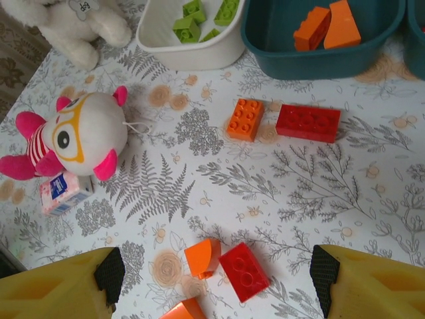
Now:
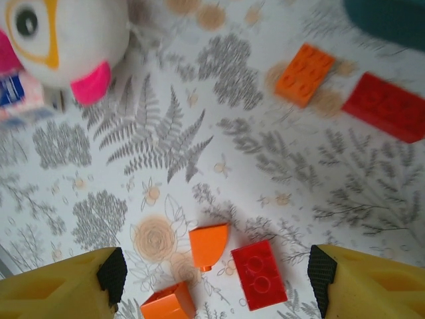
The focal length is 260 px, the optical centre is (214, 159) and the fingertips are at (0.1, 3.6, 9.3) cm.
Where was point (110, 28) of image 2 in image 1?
[112, 128]
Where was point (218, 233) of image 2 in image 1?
[204, 245]
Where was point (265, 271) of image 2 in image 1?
[247, 268]
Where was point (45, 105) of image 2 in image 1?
[80, 189]
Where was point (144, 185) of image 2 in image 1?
[153, 229]
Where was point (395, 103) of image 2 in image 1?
[309, 117]
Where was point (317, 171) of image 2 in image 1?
[274, 183]
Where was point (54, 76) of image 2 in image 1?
[82, 168]
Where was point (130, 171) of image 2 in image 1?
[142, 221]
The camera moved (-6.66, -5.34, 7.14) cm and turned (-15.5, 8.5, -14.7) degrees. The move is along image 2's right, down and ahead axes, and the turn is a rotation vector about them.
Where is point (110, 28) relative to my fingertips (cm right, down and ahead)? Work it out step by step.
Match in image 1: (112, 128)
Lens distortion: small
Without the rotation = (112, 128) rotated by (15.5, -8.5, 14.7) degrees = (76, 12)
Shift in x = 76 − 110 = -34 px
Pixels from centre = 76 − 214 = -138 px
Depth = (focal length × move right − pixels from centre × move ahead) / shift = (260 × (-6.66) − (-138) × 7.14) / (-34) = (-1731.6 − (-985.32)) / (-34) = -746.28 / (-34) = 21.9 cm
Right of the camera ≈ -8.9 cm
Down from the camera ≈ -11.1 cm
From the fingertips = (right, down, depth) − fingertips = (-8.9, -11.1, 21.9) − (0.1, 3.6, 9.3) = (-9.0, -14.7, 12.6) cm
Between the fingers? no
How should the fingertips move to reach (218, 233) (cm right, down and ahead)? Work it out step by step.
Match in image 1: (204, 245)
Lens distortion: small
Without the rotation = (204, 245) rotated by (15.5, -8.5, 14.7) degrees = (154, 163)
Shift in y = 163 − 233 = -70 px
Pixels from centre = 163 − 159 = 4 px
Depth = (focal length × move down − pixels from centre × move ahead) / shift = (260 × (-5.34) − 4 × 7.14) / (-70) = (-1388.4 − 28.56) / (-70) = -1416.96 / (-70) = 20.2 cm
Right of the camera = (x − centre x) × depth / focal length = (218 − 214) × 20.2 / 260 = 0.3 cm
Down from the camera = (y − centre y) × depth / focal length = (233 − 159) × 20.2 / 260 = 5.7 cm
From the fingertips = (right, down, depth) − fingertips = (0.3, 5.7, 20.2) − (0.1, 3.6, 9.3) = (0.2, 2.1, 10.9) cm
Between the fingers? no
